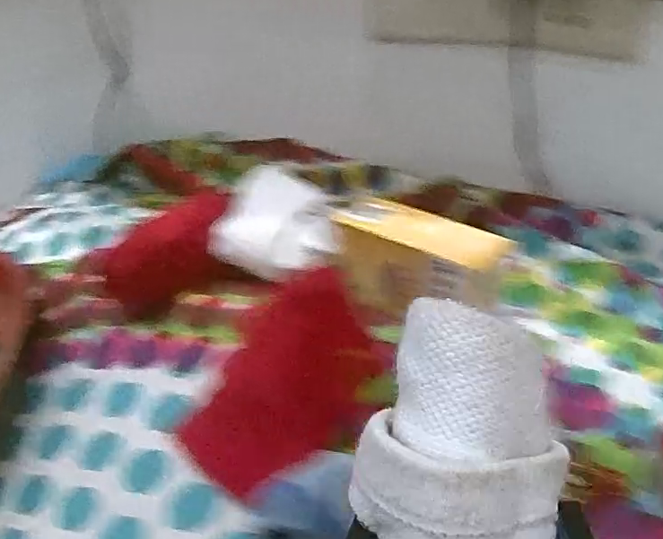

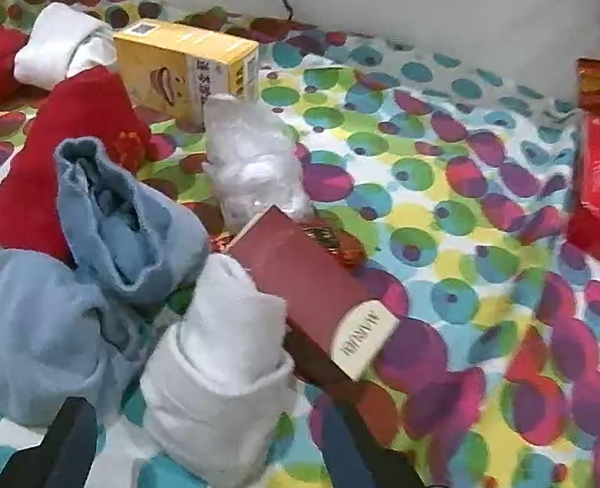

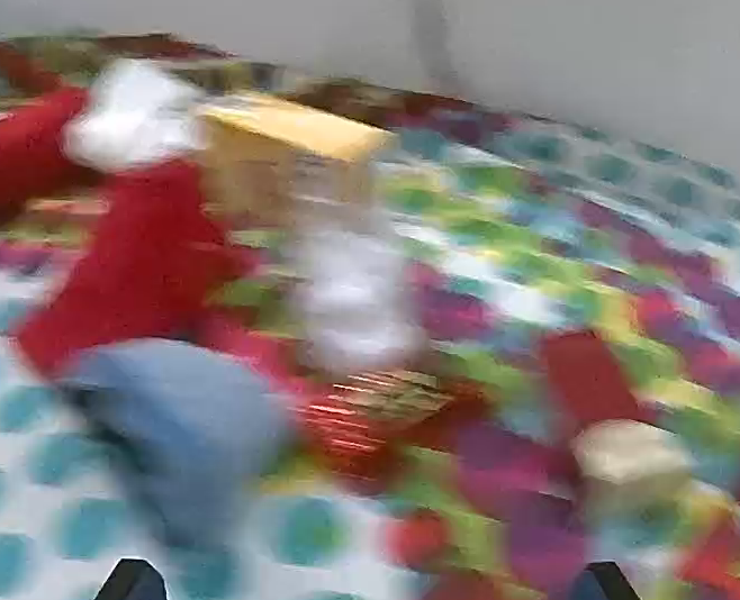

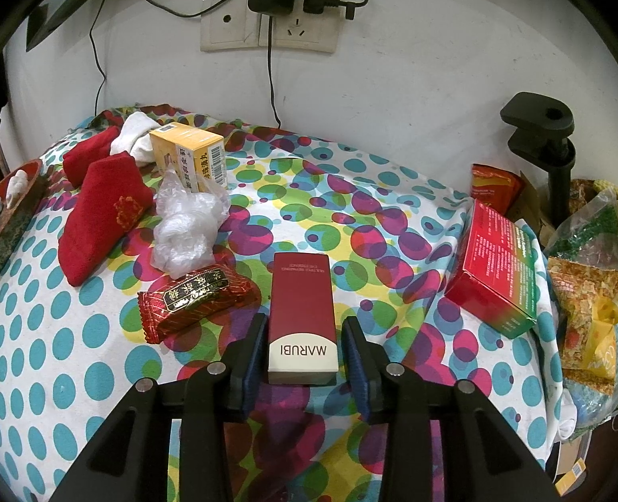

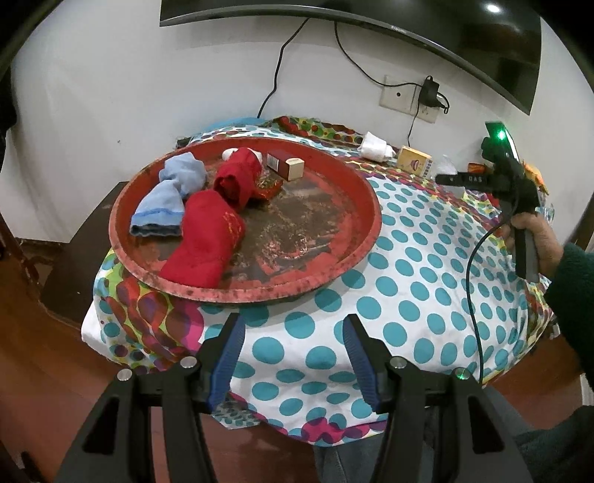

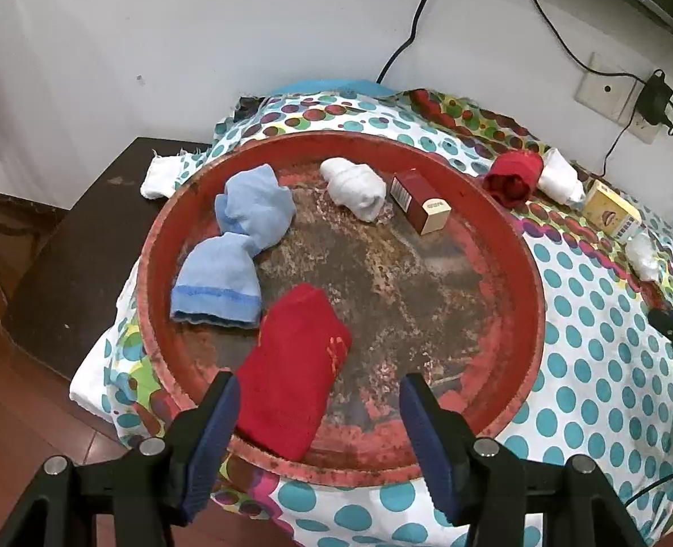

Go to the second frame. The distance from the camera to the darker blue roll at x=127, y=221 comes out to 0.148 m.
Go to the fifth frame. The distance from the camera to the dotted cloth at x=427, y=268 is 0.237 m.
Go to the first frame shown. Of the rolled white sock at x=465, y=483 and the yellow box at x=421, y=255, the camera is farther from the yellow box.
